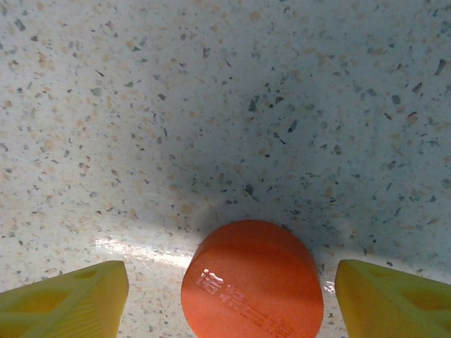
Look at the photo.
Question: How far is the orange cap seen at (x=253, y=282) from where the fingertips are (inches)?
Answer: 0.3 in

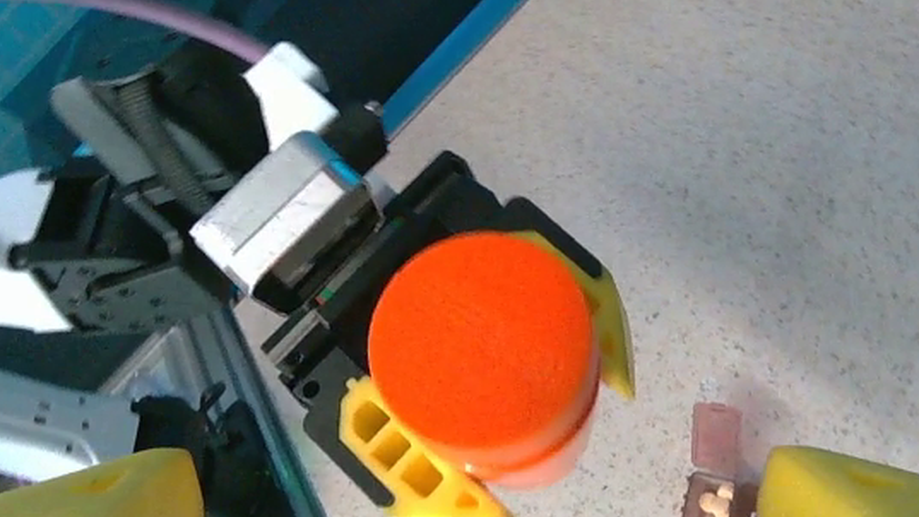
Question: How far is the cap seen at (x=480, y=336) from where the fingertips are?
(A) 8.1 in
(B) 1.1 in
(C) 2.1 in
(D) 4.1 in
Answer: (C) 2.1 in

